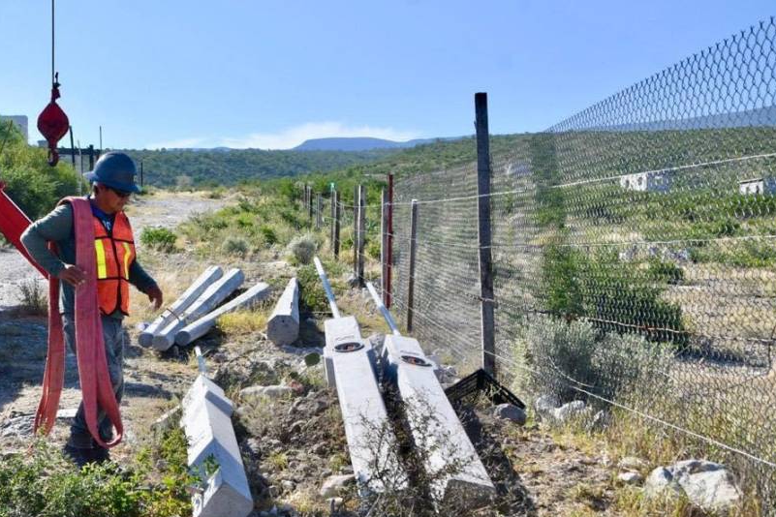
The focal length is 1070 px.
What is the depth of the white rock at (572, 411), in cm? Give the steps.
Edges: (552, 417), (586, 404)
Actual span: about 21.3 cm
Span in pixels = sqrt((586 - 552)^2 + (417 - 404)^2) = 36 px
Distance from the camera = focal length * actual span / span in pixels = 1070 * 21.3 / 36 = 633.1 cm
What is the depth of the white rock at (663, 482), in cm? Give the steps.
Edges: (645, 481), (678, 481)
Actual span: about 14.7 cm
Span in pixels = 678 - 645 = 33 px
Distance from the camera = focal length * actual span / span in pixels = 1070 * 14.7 / 33 = 476.6 cm
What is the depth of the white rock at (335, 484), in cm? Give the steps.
Edges: (320, 488), (356, 481)
Actual span: about 17.8 cm
Span in pixels = sqrt((356 - 320)^2 + (488 - 481)^2) = 37 px
Distance from the camera = focal length * actual span / span in pixels = 1070 * 17.8 / 37 = 514.8 cm
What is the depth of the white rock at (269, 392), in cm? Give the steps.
Edges: (239, 392), (294, 390)
Actual span: about 36.1 cm
Span in pixels = sqrt((294 - 239)^2 + (392 - 390)^2) = 55 px
Distance from the camera = focal length * actual span / span in pixels = 1070 * 36.1 / 55 = 702.3 cm
